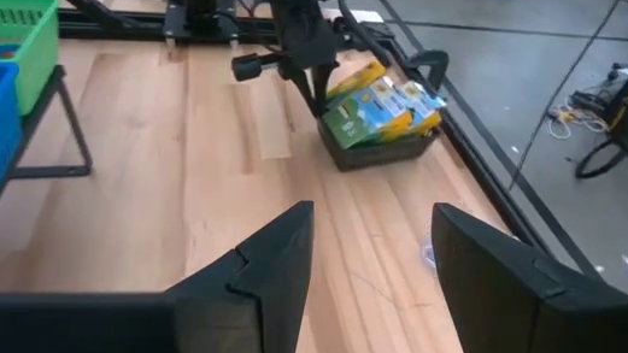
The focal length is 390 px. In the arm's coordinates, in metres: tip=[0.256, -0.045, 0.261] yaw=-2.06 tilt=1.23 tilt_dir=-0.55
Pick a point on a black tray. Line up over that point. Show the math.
Black tray: at (376, 147)
Where the gripper would land: below the picture
Gap right in the picture: about 0.074 m
Gap up in the picture: about 0.320 m
Picture right, in the arm's axes = (cos(yaw), sin(yaw)) = (cos(-2.06), sin(-2.06)) = (-0.470, -0.883)
Picture up, in the arm's axes = (-sin(yaw), cos(yaw)) = (0.883, -0.470)
Move = gap right * picture right + gap up * picture up = 0.074 * (-0.470, -0.883) + 0.320 * (0.883, -0.470) = (0.248, -0.216) m
Goal = tip + move = (0.256, -0.045) + (0.248, -0.216) = (0.504, -0.261) m
Length of the move = sqrt(0.248^2 + (-0.216)^2) = 0.329 m
Lined up to begin with (within 0.02 m)? 0.329 >= 0.02, so no
